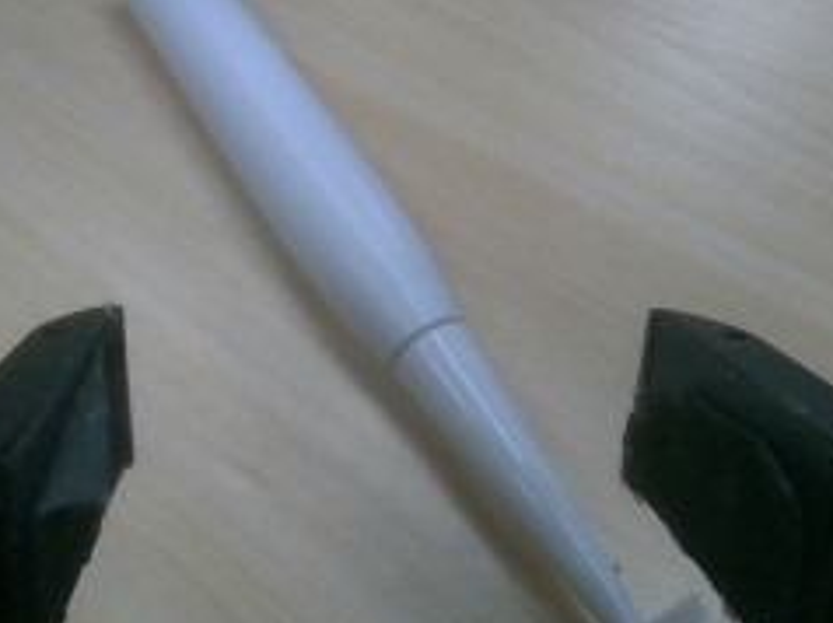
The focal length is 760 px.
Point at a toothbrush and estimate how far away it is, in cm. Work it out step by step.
Pixel: (313, 187)
Edges: (385, 361), (457, 305)
Size in the image = √((457 − 385)² + (361 − 305)²) = 91 px
Physical size ≈ 1.8 cm
Depth = focal length × physical size / size in the image = 760 × 1.8 / 91 = 15.0 cm
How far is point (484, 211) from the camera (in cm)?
18.0
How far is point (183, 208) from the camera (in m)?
0.183
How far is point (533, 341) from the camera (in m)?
0.162
